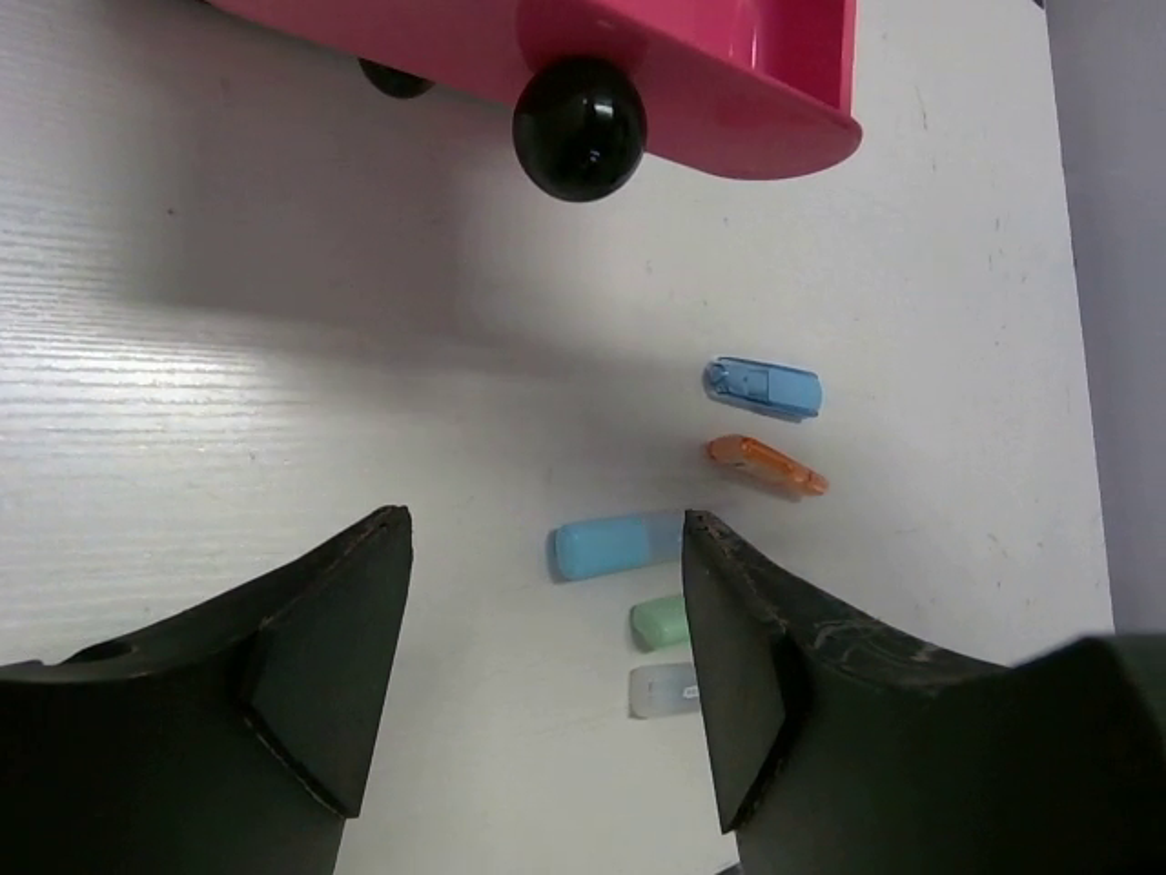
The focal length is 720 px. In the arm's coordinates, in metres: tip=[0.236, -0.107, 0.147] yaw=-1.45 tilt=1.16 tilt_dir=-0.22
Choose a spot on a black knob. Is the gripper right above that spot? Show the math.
Black knob: at (580, 119)
Where the gripper would land: (326, 537)
Offset right in the picture ≈ -0.001 m
Offset up in the picture ≈ 0.086 m
Picture right, in the arm's axes = (cos(yaw), sin(yaw)) = (cos(-1.45), sin(-1.45)) = (0.121, -0.993)
Picture up, in the arm's axes = (-sin(yaw), cos(yaw)) = (0.993, 0.121)
Move = offset right × picture right + offset up × picture up = -0.001 × (0.121, -0.993) + 0.086 × (0.993, 0.121) = (0.085, 0.011) m
New position = tip + move = (0.236, -0.107) + (0.085, 0.011) = (0.321, -0.096) m
Length of the move = √(0.085² + 0.011²) = 0.086 m
Lined up (within 0.02 m)? 0.086 ≥ 0.02, so no
